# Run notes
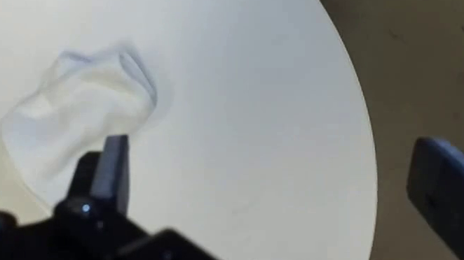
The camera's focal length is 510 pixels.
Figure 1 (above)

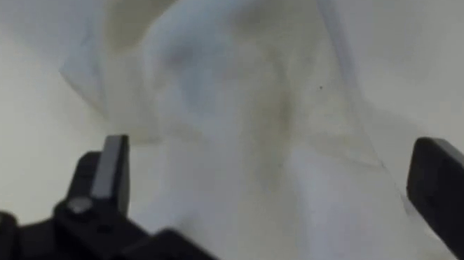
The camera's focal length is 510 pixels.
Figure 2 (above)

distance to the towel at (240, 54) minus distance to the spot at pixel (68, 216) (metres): 0.095
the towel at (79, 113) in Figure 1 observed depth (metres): 0.495
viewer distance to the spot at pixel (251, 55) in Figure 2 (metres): 0.206
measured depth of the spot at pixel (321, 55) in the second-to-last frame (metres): 0.519
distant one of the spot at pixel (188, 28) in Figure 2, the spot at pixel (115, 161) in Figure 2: spot at pixel (188, 28) in Figure 2
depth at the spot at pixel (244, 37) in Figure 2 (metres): 0.204
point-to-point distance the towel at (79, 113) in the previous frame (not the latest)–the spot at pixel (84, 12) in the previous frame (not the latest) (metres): 0.100
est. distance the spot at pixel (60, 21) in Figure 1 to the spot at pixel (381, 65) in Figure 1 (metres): 1.274
